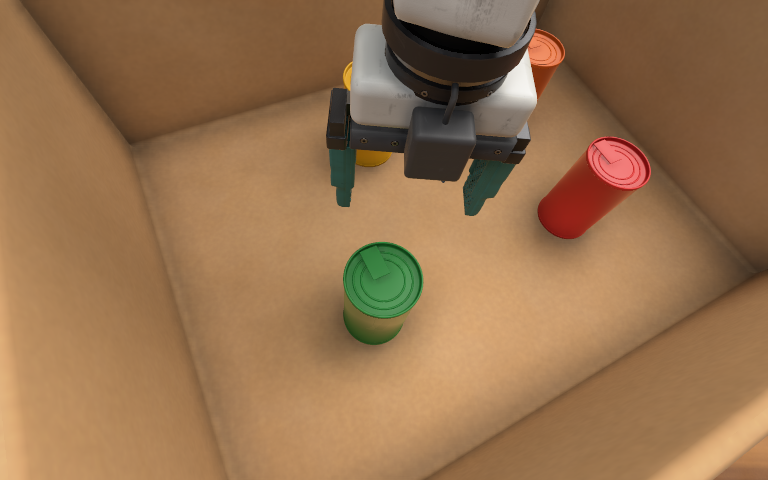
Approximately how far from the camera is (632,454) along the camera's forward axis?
16.2 centimetres

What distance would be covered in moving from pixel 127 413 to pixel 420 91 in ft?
0.703

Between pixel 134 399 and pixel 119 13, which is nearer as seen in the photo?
pixel 134 399

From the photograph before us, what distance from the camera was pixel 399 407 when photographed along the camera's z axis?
13.08 inches

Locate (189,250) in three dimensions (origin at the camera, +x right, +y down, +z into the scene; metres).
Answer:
(-0.189, 0.010, 0.375)

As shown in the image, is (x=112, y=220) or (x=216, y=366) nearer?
(x=112, y=220)

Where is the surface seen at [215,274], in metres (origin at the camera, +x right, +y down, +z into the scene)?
(-0.160, 0.033, 0.367)

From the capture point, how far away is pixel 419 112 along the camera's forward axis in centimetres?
19.3

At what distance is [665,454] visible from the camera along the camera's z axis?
148 mm

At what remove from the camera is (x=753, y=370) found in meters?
0.180

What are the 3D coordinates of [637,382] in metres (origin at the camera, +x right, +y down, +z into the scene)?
(0.170, 0.096, 0.259)

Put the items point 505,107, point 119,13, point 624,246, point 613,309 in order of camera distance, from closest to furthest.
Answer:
1. point 505,107
2. point 119,13
3. point 613,309
4. point 624,246

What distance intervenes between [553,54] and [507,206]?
164mm

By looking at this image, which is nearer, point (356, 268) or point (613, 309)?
point (356, 268)

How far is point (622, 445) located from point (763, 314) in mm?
173

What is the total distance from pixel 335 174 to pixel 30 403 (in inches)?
7.53

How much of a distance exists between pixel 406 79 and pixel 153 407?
228 millimetres

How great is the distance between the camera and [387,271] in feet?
0.918

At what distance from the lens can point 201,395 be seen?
0.315 meters

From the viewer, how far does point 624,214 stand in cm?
44.2

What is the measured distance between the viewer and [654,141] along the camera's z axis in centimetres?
46.9

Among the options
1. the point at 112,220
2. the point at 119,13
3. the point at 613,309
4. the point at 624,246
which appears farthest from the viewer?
the point at 624,246

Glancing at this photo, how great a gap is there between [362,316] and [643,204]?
37.5 cm
